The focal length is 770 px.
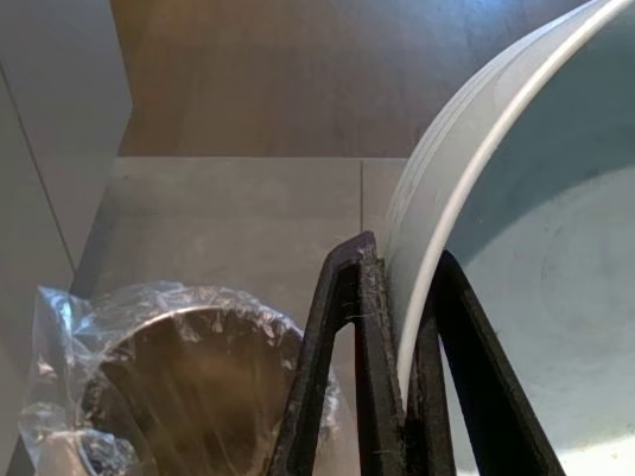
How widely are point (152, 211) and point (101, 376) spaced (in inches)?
22.92

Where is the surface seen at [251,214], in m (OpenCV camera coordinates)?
(-0.101, -0.032, 1.164)

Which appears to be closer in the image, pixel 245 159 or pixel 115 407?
pixel 115 407

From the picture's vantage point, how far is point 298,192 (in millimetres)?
1197

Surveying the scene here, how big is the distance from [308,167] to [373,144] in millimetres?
123

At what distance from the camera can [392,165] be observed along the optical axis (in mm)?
1246

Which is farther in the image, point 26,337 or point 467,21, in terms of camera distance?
point 467,21

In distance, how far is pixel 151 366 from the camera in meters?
0.636

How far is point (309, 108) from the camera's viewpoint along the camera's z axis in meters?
1.358

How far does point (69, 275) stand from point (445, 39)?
36.07 inches

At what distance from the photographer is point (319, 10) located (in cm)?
160.1

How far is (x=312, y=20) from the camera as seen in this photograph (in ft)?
5.152

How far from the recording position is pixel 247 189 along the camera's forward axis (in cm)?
120.5

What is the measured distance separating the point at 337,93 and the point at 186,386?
838mm

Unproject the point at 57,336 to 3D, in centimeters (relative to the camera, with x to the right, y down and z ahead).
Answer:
(-20.3, 7.7, 60.1)

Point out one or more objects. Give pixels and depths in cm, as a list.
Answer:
- trash bin (179,420): 65.8 cm

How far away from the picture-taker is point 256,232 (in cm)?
113.5

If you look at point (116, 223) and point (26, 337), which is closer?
point (26, 337)
